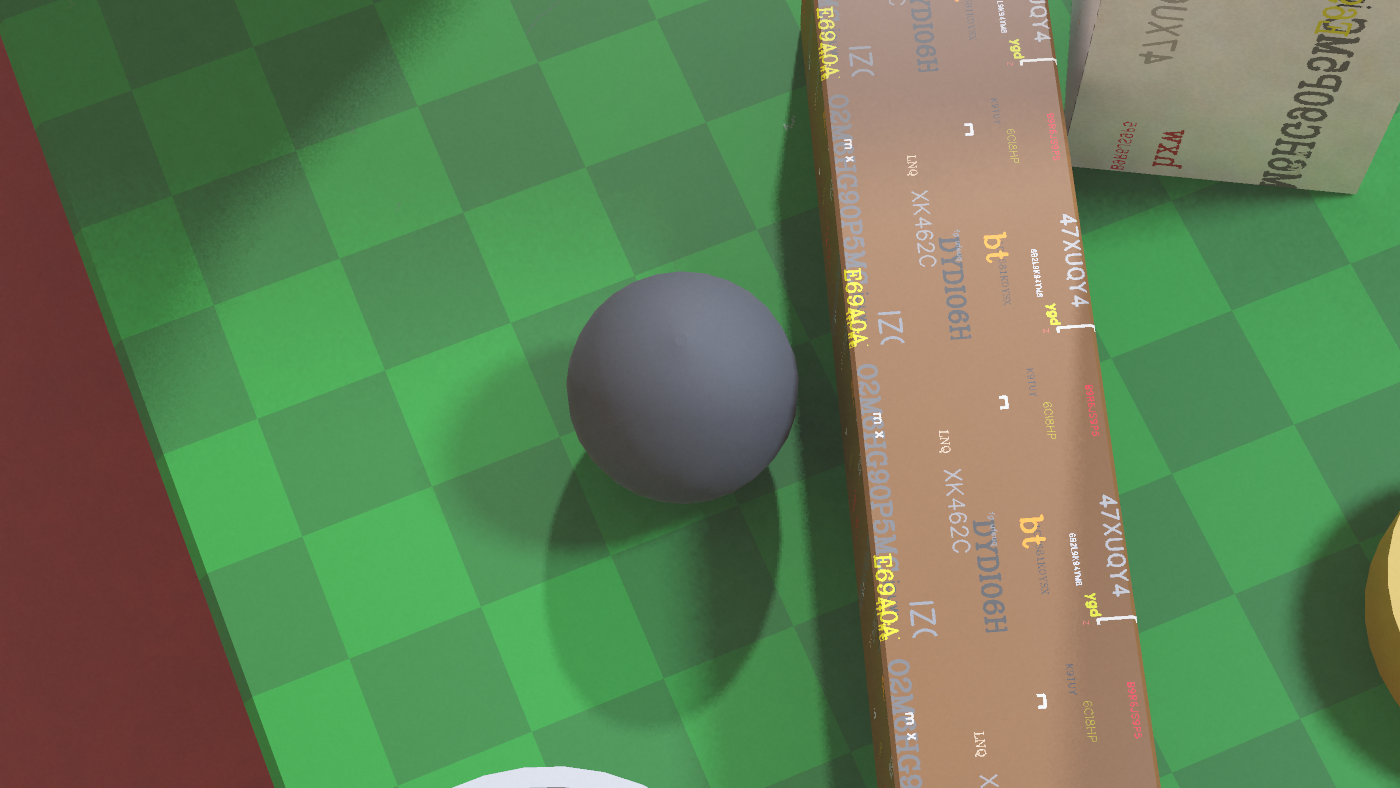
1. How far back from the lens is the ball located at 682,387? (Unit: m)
From where the picture was taken, the ball located at 682,387 is about 0.475 metres away.
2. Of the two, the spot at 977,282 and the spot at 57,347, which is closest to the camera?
Checking the spot at 977,282 against the spot at 57,347, the one with less depth is the spot at 977,282.
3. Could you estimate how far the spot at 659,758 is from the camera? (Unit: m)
The depth at the spot at 659,758 is 0.491 metres.
